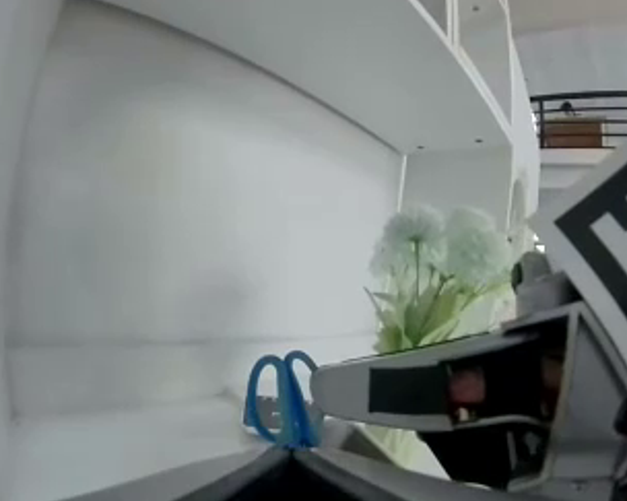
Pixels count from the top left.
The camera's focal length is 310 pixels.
<question>Does the spot at (535,56) appear deeper in the image than the spot at (236,178)? (Y/N)</question>
<answer>Y.</answer>
<question>Say whether the spot at (161,225) is located less than 40 inches from the camera that shot this. (Y/N)</question>
<answer>Y.</answer>
<question>Depth order question: does the spot at (186,85) come after the spot at (467,256) going away from the camera? (Y/N)</question>
<answer>Y.</answer>
